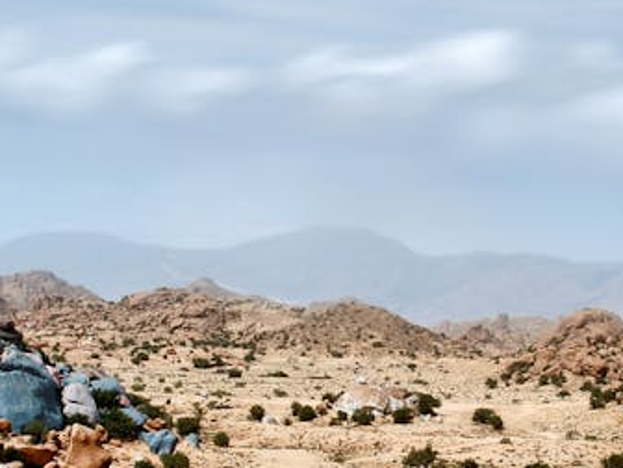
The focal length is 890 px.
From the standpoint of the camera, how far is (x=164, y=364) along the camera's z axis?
73.7 meters

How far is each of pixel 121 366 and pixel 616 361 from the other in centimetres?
3920

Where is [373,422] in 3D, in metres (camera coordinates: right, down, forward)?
(3.47, 10.52, 48.94)

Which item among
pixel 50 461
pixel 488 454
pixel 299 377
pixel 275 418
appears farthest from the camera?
pixel 299 377

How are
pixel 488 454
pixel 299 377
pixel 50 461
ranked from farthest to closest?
pixel 299 377 → pixel 488 454 → pixel 50 461

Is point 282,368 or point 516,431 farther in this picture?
point 282,368

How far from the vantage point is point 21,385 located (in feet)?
129

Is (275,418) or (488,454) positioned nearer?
(488,454)

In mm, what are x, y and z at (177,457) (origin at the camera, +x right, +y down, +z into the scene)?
(-5261, 8802, 34619)

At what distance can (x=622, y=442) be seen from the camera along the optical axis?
41739 mm

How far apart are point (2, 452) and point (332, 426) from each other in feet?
62.9

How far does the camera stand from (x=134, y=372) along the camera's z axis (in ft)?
224

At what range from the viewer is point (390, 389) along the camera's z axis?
5553 cm

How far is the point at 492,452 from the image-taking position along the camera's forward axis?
132ft

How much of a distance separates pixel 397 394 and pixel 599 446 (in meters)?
15.9

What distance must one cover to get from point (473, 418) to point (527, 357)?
2795cm

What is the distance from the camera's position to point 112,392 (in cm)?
4295

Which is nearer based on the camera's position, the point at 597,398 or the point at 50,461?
the point at 50,461

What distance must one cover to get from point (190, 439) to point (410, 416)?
14.5 metres

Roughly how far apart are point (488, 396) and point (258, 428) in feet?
70.1

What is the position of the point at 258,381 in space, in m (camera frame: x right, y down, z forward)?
(-3.94, 11.14, 66.45)

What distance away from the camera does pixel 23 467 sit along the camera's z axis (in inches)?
1315

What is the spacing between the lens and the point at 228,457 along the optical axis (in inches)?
1521
